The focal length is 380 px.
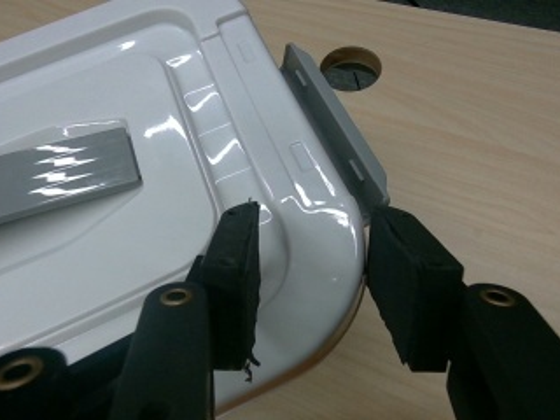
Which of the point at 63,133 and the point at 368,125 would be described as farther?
the point at 368,125

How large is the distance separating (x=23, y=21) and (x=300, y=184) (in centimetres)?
45.1

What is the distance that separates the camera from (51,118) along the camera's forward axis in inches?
5.71

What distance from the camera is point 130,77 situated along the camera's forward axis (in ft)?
0.487

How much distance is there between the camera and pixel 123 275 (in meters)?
0.100

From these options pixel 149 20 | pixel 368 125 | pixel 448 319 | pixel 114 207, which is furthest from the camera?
pixel 368 125

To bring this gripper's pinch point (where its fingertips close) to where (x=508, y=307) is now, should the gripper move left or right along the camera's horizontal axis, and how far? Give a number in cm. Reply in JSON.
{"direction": "right", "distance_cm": 2.9}

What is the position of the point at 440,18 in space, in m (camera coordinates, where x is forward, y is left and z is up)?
(0.322, -0.137, 0.163)

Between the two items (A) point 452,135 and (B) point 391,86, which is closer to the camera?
(A) point 452,135

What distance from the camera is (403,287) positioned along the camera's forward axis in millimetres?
77

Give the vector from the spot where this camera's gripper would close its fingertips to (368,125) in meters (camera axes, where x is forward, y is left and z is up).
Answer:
(0.172, -0.057, 0.070)

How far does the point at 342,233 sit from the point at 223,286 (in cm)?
3.7

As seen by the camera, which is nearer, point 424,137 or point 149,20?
point 149,20

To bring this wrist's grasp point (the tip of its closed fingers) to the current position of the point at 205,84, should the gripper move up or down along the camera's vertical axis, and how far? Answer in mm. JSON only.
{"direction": "up", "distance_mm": 52}

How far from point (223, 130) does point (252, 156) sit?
2.0 cm

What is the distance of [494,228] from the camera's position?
23.7 centimetres

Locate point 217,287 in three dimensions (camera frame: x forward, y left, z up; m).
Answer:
(0.069, 0.011, -0.014)

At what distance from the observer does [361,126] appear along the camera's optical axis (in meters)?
0.285

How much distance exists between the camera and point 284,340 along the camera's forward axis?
0.279 ft

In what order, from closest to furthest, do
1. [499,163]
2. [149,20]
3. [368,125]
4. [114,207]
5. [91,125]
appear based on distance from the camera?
1. [114,207]
2. [91,125]
3. [149,20]
4. [499,163]
5. [368,125]

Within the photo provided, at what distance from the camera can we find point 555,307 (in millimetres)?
213

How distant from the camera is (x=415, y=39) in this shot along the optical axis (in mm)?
315

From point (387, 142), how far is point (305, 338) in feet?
0.714

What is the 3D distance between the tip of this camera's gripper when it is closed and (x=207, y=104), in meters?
0.059

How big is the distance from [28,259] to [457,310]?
11.0cm

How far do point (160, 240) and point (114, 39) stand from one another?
11.0 cm

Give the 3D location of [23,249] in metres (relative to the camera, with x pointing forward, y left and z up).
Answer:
(0.108, 0.073, -0.011)
